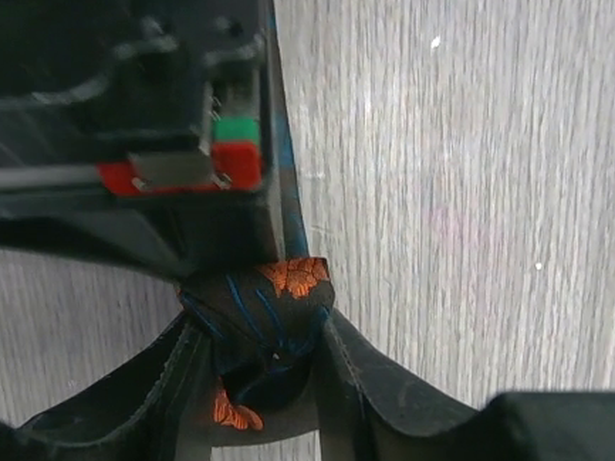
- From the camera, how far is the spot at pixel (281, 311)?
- roughly 12.6 centimeters
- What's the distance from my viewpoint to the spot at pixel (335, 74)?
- roughly 15.6 centimeters
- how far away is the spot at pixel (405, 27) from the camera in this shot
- roughly 15.5 centimeters
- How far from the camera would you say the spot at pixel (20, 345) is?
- roughly 16.1 centimeters
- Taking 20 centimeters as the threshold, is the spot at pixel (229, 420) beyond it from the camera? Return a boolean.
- false
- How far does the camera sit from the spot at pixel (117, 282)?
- roughly 16.1 centimeters
